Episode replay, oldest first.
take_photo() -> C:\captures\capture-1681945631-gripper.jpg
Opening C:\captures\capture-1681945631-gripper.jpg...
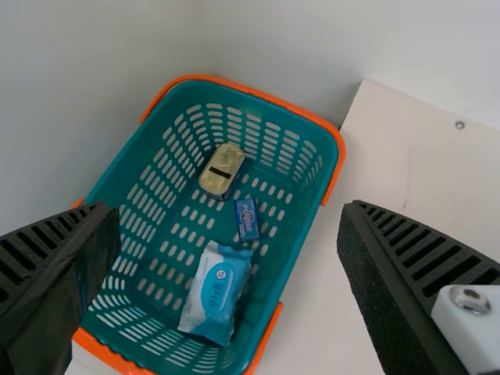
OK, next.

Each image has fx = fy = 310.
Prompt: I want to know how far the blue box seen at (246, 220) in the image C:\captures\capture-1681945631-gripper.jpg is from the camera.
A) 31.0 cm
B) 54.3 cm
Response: B

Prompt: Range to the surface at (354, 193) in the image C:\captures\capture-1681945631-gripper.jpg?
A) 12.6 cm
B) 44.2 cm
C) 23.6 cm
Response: B

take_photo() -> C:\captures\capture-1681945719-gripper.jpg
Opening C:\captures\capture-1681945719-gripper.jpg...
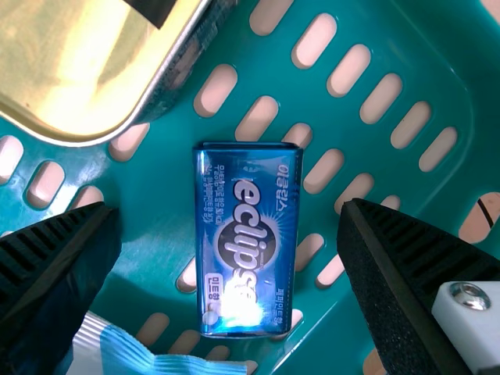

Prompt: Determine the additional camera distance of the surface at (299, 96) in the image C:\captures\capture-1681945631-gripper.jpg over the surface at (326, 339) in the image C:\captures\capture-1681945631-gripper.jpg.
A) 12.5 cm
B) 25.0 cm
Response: B

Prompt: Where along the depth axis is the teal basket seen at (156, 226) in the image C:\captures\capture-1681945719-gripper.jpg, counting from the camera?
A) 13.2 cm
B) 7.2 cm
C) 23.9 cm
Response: A

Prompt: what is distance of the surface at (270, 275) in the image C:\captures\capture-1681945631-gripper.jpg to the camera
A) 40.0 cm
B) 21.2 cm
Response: A

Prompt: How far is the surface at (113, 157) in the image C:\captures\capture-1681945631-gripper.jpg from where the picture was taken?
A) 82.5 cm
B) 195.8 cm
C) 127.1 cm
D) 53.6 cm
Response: D

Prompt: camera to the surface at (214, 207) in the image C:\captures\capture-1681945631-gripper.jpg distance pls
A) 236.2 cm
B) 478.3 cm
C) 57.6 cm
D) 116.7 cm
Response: C

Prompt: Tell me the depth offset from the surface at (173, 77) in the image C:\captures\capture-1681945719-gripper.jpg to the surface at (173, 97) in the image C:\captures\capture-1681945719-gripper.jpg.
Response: 2.4 cm

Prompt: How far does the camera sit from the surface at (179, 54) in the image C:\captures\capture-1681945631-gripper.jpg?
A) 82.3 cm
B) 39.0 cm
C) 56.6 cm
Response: C

